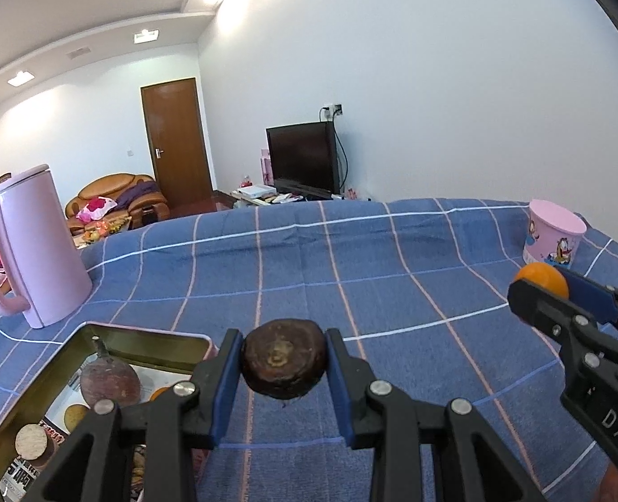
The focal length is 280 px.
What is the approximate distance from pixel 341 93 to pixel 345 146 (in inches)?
13.26

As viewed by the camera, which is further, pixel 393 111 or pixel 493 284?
pixel 393 111

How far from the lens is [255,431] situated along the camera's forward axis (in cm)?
14.7

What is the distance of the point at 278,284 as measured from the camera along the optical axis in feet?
1.013

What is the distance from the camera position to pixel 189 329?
24.4cm

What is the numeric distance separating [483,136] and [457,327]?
1.034 metres

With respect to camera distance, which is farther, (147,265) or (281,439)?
(147,265)

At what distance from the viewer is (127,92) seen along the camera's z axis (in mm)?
2869

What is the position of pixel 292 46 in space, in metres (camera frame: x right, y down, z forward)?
(-0.081, -1.526, 1.625)

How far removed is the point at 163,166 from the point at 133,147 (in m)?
0.586

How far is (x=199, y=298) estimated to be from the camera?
294 mm

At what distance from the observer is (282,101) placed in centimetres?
197.0

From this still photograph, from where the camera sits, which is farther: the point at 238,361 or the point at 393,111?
the point at 393,111

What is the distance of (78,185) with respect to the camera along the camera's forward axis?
110.69 inches

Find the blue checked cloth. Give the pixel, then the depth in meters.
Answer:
(380, 275), 0.315 meters

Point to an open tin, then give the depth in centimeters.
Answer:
[147, 336], 17.8 centimeters

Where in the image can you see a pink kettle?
(28, 248)

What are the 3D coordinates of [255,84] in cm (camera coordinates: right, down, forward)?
(-46.5, -158.3, 221.7)

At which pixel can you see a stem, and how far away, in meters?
(101, 347), 0.149 meters

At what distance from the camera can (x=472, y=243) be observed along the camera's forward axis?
0.342m

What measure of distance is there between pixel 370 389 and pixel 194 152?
4.439 meters
